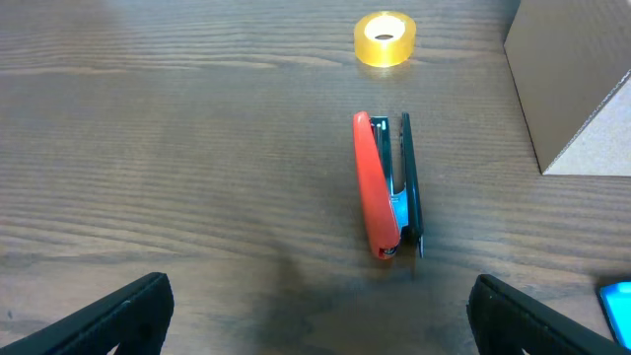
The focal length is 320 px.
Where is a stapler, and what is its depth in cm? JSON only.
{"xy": [392, 217], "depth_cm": 17.8}
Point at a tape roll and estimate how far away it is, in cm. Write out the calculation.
Location: (386, 28)
Edge pixels: (354, 38), (414, 38)
Span in the image = 414 - 354 = 60 px
True span ≈ 5.0 cm
Distance = focal length × true span / span in the image = 320 × 5.0 / 60 = 26.7 cm
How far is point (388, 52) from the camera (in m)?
0.267
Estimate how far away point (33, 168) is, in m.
0.267
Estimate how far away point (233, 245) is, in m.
0.207
